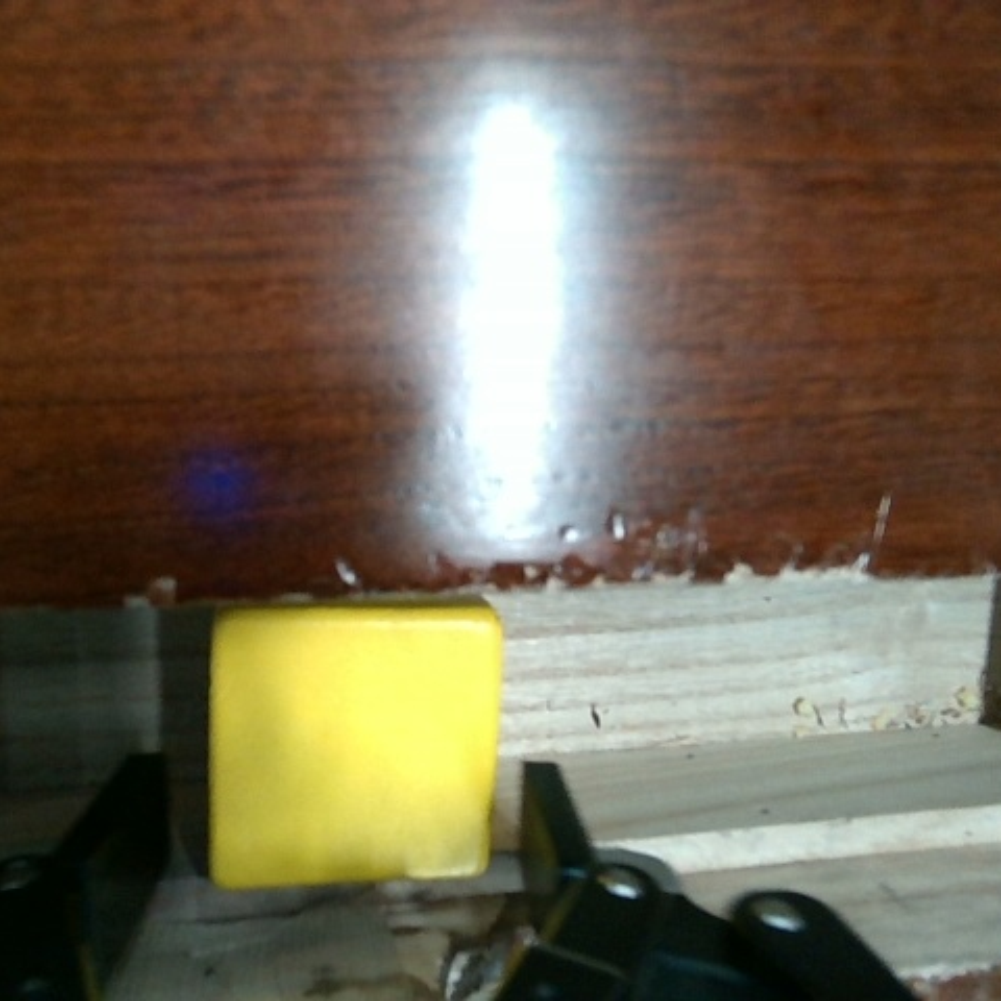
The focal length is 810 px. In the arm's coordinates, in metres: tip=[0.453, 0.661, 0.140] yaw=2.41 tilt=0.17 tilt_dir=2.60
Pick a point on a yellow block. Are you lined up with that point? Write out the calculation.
Yellow block: pixel (351, 710)
Spot straight below the gripper: (348, 797)
Offset right in the picture ≈ -0.001 m
Offset up in the picture ≈ 0.027 m
Picture right, in the arm's axes = (cos(yaw), sin(yaw)) = (cos(2.41), sin(2.41)) = (-0.744, 0.668)
Picture up, in the arm's axes = (-sin(yaw), cos(yaw)) = (-0.668, -0.744)
Move = offset right × picture right + offset up × picture up = -0.001 × (-0.744, 0.668) + 0.027 × (-0.668, -0.744) = (-0.017, -0.021) m
Target = tip + move = (0.453, 0.661) + (-0.017, -0.021) = (0.436, 0.640) m
Length of the move = √((-0.017)² + (-0.021)²) = 0.027 m
Lined up (within 0.02 m)? 0.027 ≥ 0.02, so no
